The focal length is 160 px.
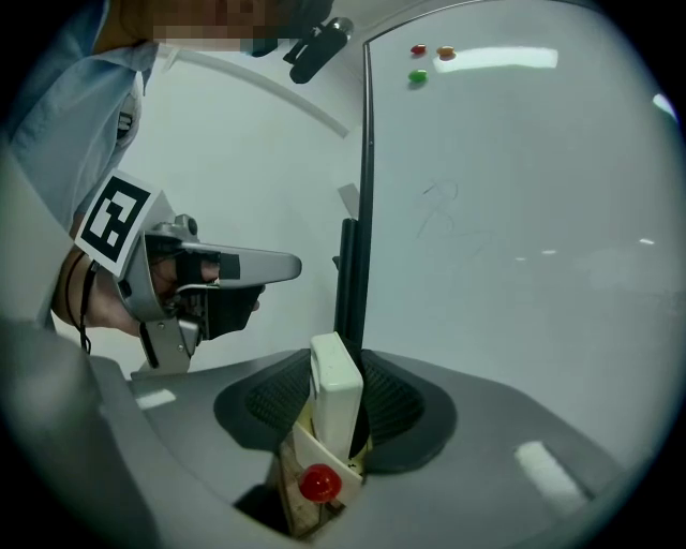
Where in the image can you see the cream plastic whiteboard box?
(334, 458)

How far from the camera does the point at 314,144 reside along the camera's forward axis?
86.3cm

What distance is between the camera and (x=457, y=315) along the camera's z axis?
0.122 meters

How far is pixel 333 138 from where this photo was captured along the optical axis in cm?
96.4

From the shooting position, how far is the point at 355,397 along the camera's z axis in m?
0.090

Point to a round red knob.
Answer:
(318, 484)

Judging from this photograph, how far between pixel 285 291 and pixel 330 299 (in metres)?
0.298

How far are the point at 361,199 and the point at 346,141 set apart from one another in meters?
1.201

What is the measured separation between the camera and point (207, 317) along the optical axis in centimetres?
12.8

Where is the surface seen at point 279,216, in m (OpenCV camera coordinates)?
(-0.315, -0.283, 0.752)

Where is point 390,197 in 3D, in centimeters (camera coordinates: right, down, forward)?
(5.4, -8.5, 17.0)

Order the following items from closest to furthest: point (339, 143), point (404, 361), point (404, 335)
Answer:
point (404, 361), point (404, 335), point (339, 143)

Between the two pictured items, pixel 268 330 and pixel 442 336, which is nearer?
pixel 442 336

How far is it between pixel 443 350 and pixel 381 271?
100 mm

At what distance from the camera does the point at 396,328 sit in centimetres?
16.0

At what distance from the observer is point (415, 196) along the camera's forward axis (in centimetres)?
15.2

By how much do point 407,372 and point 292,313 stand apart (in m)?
0.811

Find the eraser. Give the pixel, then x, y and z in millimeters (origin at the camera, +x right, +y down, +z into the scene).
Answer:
[334,385], at (-5, 67, 85)

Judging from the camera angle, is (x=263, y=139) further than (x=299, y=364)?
Yes

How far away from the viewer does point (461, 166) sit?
0.391 ft
